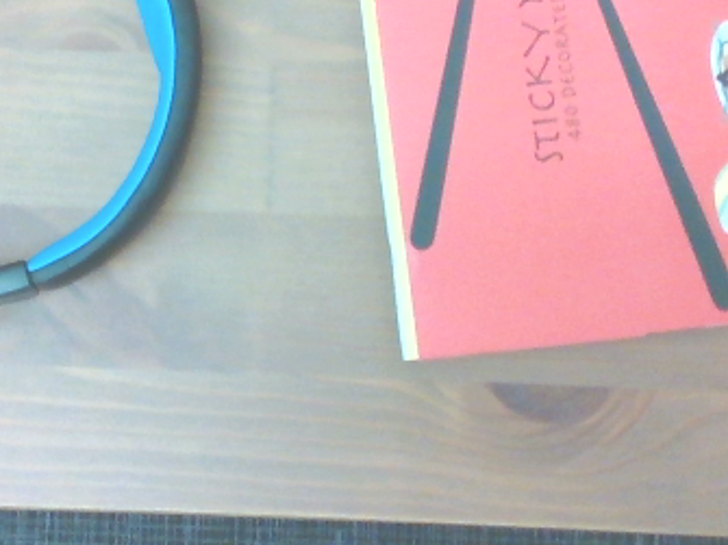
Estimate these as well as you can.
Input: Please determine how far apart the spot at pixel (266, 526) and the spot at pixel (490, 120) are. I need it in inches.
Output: 30.7 inches
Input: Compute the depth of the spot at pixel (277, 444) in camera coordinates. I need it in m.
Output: 0.380 metres
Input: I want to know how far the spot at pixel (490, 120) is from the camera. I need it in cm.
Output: 37.6 centimetres
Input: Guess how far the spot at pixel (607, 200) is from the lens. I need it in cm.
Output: 37.9 centimetres
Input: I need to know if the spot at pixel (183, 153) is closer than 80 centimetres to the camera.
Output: yes
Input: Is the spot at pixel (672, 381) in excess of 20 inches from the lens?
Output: no
